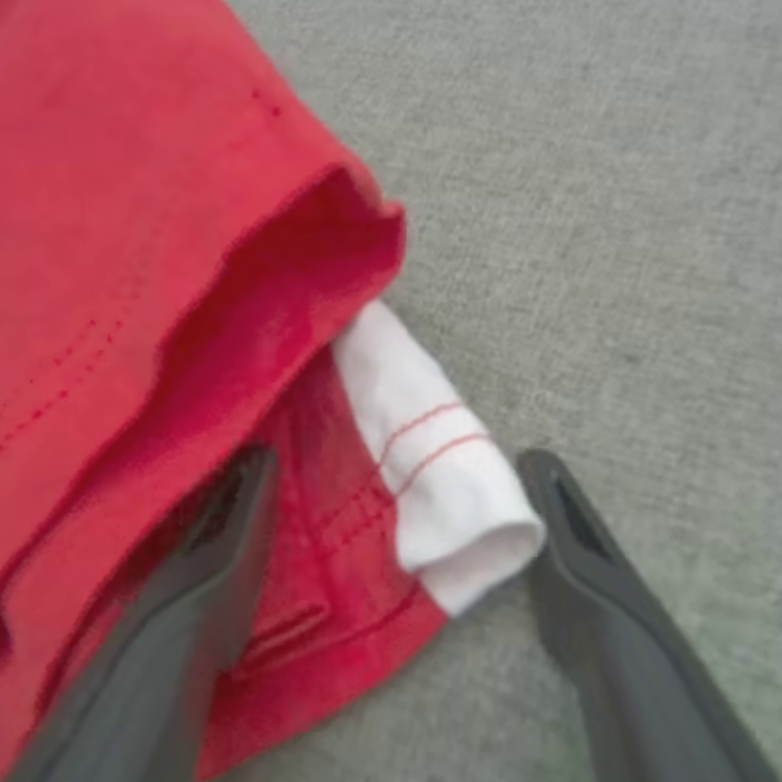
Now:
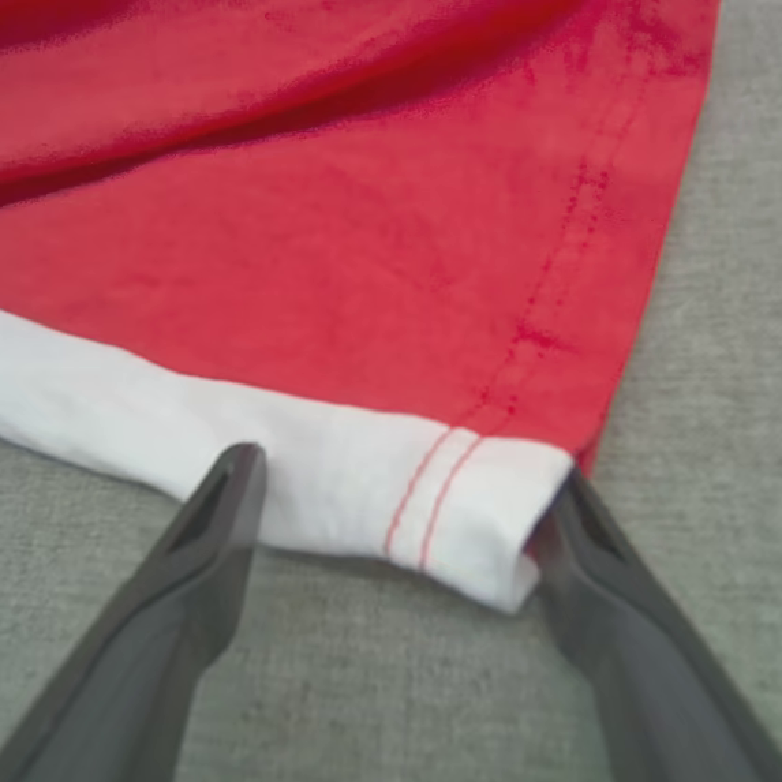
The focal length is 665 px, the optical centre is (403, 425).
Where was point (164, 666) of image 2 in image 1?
on the gripper
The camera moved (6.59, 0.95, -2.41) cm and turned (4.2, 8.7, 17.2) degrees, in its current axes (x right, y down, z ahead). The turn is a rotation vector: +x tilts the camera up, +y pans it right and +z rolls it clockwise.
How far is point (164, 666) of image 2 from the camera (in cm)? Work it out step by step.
In image 1: it moves with the camera, so can't triangulate
Depth by eye: about 7.0 cm
